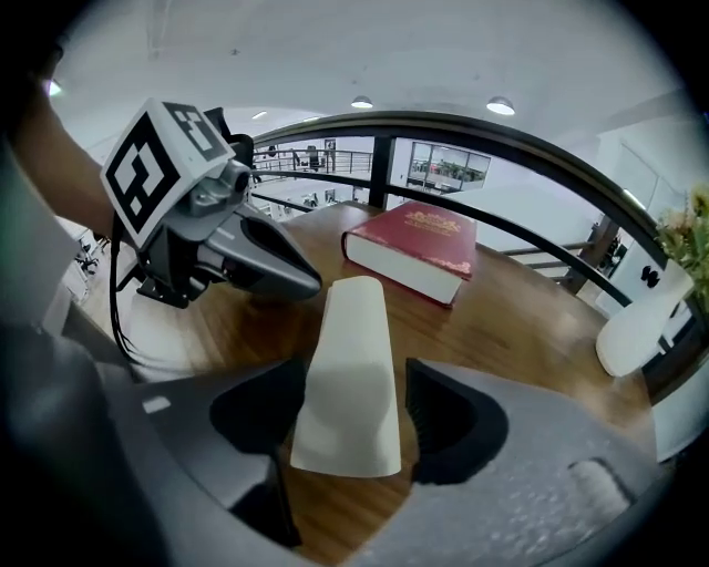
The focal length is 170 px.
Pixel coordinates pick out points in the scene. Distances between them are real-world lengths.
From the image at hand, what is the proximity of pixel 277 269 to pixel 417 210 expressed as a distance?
315 millimetres

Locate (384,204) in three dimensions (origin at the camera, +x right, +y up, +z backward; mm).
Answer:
(107, 260, -551)

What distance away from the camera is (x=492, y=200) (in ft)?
4.30

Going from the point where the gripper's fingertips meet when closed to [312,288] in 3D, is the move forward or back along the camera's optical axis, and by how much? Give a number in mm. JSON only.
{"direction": "forward", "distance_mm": 42}

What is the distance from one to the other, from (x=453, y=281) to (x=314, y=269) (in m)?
0.15

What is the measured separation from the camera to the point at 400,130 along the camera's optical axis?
0.37m

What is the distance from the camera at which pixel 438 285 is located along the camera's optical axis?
0.609 ft

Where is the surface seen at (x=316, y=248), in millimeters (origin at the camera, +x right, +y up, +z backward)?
(-66, 52, -285)

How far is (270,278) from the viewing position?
119 mm

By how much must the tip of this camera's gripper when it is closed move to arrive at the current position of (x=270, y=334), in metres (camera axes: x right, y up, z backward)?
(-0.076, -0.003, -0.045)

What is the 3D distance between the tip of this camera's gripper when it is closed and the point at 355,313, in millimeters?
44

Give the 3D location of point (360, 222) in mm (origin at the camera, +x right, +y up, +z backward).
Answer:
(15, 135, -387)

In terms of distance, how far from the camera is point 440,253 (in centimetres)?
19.4

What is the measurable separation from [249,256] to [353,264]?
163 millimetres

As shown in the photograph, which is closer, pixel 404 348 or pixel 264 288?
pixel 264 288

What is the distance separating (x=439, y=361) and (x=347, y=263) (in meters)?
0.18

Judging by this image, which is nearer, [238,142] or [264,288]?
[264,288]

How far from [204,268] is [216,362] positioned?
9.1cm

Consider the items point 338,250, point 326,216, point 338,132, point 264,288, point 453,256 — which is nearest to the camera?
point 264,288

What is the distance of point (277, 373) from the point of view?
67mm

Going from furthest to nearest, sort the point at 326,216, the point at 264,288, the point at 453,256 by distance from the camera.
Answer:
the point at 326,216
the point at 453,256
the point at 264,288

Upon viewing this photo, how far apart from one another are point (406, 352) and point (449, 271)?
0.320 feet

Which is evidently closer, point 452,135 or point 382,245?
point 382,245

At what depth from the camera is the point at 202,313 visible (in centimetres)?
15.8

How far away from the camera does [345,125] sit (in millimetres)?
442

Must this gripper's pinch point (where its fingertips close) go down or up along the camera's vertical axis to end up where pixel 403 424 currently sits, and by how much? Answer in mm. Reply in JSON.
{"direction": "down", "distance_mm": 60}

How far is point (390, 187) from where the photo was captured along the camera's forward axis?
502 mm
